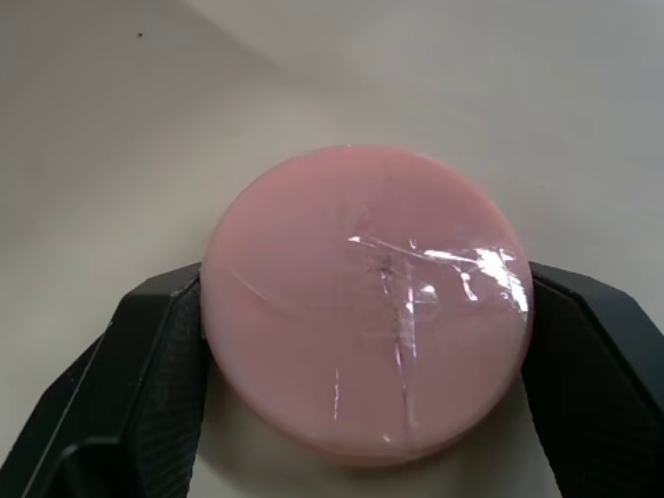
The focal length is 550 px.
<question>Does the spot at pixel (410, 140) or the spot at pixel (263, 444) sit farther from the camera?</question>
<answer>spot at pixel (410, 140)</answer>
<question>How far into the scene is the round pink makeup sponge seen at (367, 300), counting from the camera, in meters? Leave out the unit.</question>
<answer>0.083</answer>
<question>If you measured straight from the spot at pixel (410, 140) to the round pink makeup sponge seen at (367, 300) with a ruler, what would you get, in meters? Leave out the unit.</question>
<answer>0.042</answer>
<question>Depth reading at the spot at pixel (198, 390), in meters? Leave out the unit.</question>
<answer>0.085</answer>
<question>From the spot at pixel (347, 365), how far is the spot at pixel (215, 287), in meters? Leave out the unit.</question>
<answer>0.024</answer>
